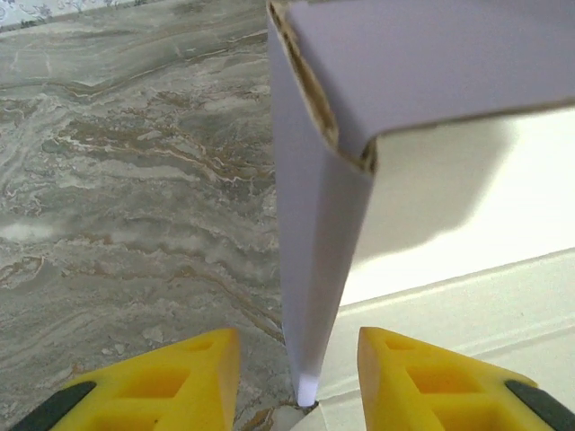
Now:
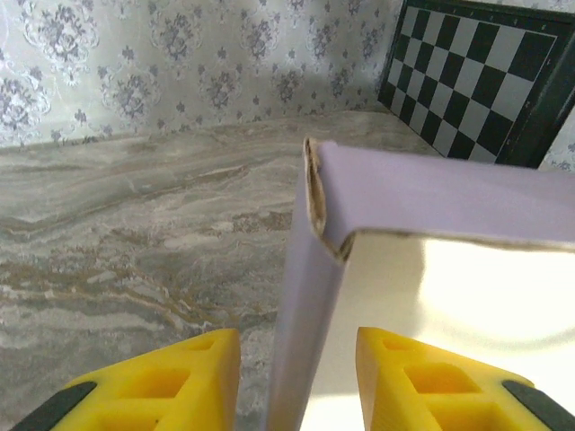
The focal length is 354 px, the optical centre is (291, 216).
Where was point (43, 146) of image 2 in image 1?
[98, 11]
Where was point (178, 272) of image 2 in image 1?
[215, 132]
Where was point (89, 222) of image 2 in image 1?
[138, 86]
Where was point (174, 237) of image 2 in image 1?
[214, 100]
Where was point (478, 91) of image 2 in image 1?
out of view
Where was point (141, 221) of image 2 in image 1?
[184, 84]
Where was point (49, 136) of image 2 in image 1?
[102, 0]
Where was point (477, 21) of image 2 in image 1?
out of view
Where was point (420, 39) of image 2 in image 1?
out of view
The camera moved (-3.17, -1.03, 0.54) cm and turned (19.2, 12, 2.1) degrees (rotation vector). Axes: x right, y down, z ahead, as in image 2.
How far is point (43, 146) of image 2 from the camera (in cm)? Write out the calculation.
Match in image 1: (98, 11)
Lens distortion: small
Without the rotation = (98, 11) rotated by (-19.2, -12, -2.1) degrees = (17, 139)
Disparity in x = 17 − 43 = -26 px
Pixels from centre = 17 − 291 = -274 px
Depth = (focal length × move right − pixels from centre × move ahead) ÷ disparity = (354 × (-3.17) − (-274) × 0.54) ÷ (-26) = (-1122.18 − (-147.96)) ÷ (-26) = -974.22 ÷ (-26) = 37.5 cm
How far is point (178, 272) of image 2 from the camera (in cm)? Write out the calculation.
Match in image 1: (215, 132)
Lens distortion: small
Without the rotation = (215, 132) rotated by (-19.2, -12, -2.1) degrees = (134, 255)
Disparity in x = 134 − 178 = -44 px
Pixels from centre = 134 − 291 = -157 px
Depth = (focal length × move right − pixels from centre × move ahead) ÷ disparity = (354 × (-3.17) − (-157) × 0.54) ÷ (-44) = (-1122.18 − (-84.78)) ÷ (-44) = -1037.4 ÷ (-44) = 23.6 cm
